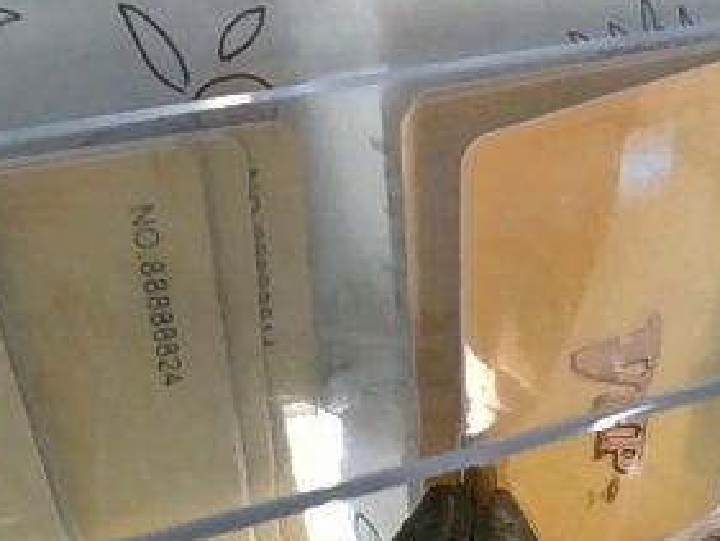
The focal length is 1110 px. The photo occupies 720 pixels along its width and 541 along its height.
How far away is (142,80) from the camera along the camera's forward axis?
121 mm

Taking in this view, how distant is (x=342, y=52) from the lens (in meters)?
0.13

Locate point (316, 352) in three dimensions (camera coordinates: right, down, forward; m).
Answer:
(-0.005, 0.010, 0.140)

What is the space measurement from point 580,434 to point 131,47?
0.264 feet

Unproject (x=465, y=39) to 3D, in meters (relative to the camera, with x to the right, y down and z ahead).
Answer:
(0.013, -0.026, 0.130)

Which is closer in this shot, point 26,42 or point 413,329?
point 26,42

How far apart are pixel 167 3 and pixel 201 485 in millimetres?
59

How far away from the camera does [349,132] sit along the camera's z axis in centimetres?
12.9

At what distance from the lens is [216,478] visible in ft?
0.46

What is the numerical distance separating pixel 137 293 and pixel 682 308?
73 mm

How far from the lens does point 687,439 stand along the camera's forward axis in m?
0.17

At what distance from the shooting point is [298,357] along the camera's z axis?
13.9 cm

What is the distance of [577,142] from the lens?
0.445ft

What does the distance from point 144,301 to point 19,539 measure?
3.3cm

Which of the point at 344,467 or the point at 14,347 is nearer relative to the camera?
the point at 14,347

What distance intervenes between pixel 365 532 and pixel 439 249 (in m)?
0.05

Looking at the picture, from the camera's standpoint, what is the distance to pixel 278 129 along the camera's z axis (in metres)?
0.13

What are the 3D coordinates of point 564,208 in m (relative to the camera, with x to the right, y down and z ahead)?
(0.026, -0.008, 0.139)

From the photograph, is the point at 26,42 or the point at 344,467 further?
the point at 344,467

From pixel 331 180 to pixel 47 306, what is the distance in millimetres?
35

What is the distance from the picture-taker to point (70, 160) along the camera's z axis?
121mm
